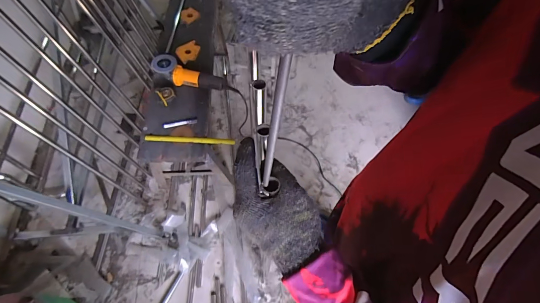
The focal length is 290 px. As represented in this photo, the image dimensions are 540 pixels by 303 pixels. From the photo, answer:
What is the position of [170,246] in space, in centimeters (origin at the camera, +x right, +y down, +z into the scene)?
(-42.7, 41.0, 124.3)

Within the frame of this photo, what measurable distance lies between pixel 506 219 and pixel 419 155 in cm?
9.4

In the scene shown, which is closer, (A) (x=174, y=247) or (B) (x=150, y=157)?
(B) (x=150, y=157)

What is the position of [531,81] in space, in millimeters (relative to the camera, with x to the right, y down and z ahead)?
(158, -43, 175)

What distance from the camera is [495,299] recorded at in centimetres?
16.7

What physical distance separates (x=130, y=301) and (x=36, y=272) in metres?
0.41

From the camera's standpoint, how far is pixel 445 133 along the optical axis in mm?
241

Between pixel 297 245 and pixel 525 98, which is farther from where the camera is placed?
pixel 297 245

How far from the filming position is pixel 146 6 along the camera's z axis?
1.52m

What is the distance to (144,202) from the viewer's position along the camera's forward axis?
132.7cm

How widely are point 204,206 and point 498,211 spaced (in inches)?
49.95

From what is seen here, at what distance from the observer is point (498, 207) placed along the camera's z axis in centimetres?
18.6

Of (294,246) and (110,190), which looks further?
(110,190)

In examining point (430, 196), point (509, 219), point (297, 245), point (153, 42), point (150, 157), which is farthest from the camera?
point (153, 42)

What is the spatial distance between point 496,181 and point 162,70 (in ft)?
3.73

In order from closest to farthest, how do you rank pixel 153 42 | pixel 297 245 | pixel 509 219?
pixel 509 219 < pixel 297 245 < pixel 153 42

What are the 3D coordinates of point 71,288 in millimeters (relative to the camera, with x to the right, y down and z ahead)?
(-797, 551, 1161)

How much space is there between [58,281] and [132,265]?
288 mm

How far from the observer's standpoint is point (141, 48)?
5.088 ft

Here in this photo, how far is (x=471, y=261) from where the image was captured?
0.617ft

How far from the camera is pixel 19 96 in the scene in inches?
31.31

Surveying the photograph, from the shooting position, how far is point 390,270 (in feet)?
0.89

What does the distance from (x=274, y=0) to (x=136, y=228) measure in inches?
45.05
